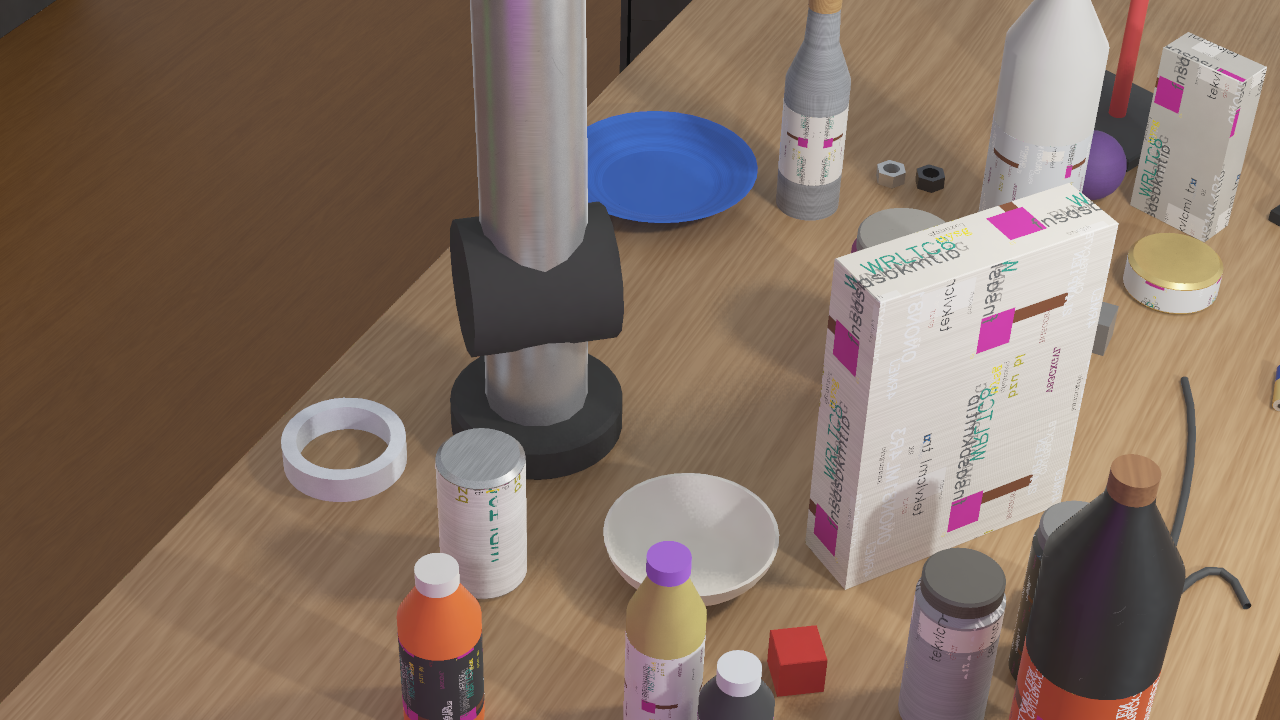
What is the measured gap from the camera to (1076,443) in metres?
1.75

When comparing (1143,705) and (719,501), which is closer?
(1143,705)

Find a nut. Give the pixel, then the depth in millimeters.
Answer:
[930, 178], 2019 millimeters

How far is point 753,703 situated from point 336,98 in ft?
7.09

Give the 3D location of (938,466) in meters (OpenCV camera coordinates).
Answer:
(0.224, 0.080, 1.575)

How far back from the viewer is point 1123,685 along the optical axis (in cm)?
131.8

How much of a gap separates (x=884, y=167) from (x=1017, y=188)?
0.709 ft

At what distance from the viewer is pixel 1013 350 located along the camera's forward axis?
1.54 metres

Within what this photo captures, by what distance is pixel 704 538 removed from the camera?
1.64m

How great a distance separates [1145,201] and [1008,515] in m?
0.47

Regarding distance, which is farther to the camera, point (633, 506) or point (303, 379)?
point (303, 379)

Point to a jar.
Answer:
(953, 637)

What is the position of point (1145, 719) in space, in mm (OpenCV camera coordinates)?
(328, 234, 1363)

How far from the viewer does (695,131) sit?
6.780ft

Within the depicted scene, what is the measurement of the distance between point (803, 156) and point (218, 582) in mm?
683

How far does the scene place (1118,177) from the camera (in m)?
1.99

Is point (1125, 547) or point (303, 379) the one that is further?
point (303, 379)

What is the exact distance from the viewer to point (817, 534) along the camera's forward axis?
5.325 ft

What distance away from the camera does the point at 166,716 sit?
149.7 cm
